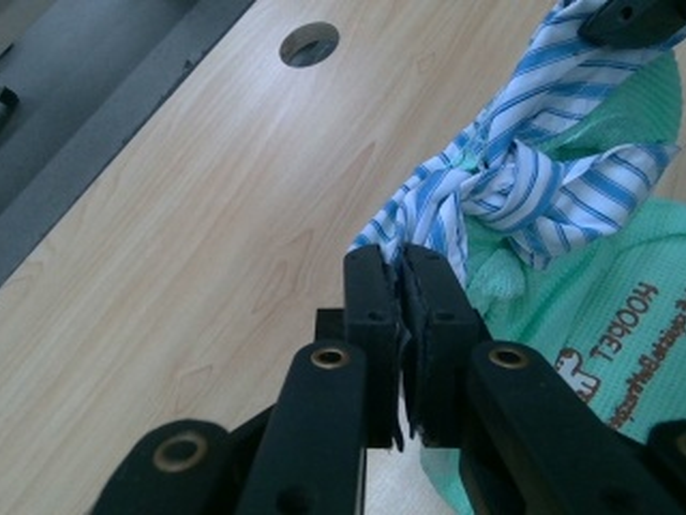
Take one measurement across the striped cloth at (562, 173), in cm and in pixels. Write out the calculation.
Actual size ≈ 5.1 cm
Endpoints: (487, 108), (622, 224)
Apparent size = √((622 - 487)² + (224 - 108)²) = 178 px
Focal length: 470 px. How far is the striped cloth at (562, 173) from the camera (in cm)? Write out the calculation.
Distance from the camera = focal length · actual size / apparent size = 470 · 5.1 / 178 = 13.5 cm
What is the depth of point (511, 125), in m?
0.125
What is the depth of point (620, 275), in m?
0.221
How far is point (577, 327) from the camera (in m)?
0.216
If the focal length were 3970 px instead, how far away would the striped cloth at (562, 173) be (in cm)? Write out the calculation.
Distance from the camera = focal length · actual size / apparent size = 3970 · 5.1 / 178 = 113.7 cm
